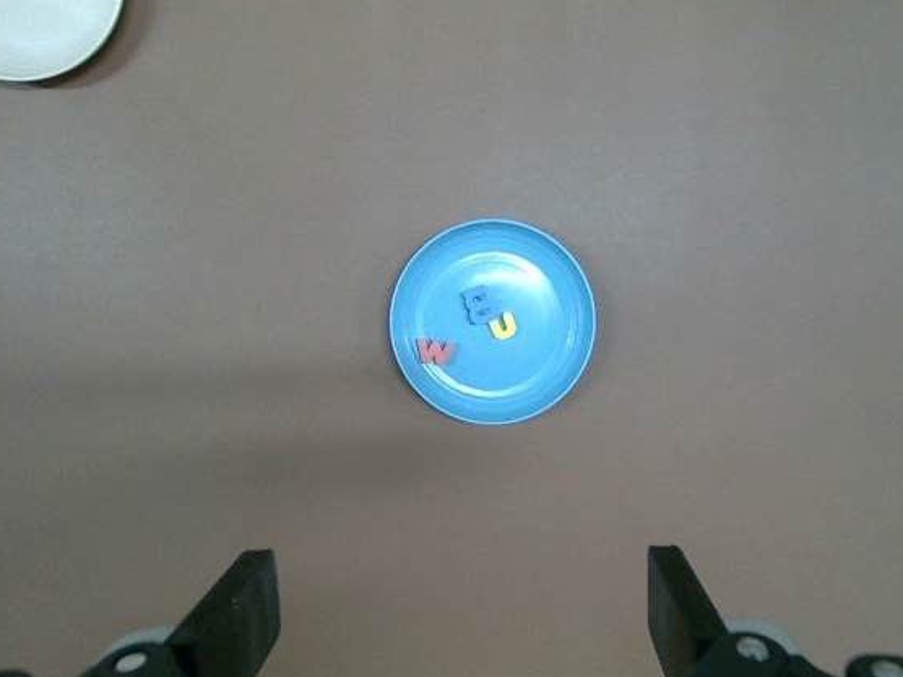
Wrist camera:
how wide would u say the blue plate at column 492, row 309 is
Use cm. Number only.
19.6
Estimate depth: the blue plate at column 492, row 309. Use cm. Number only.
61.8
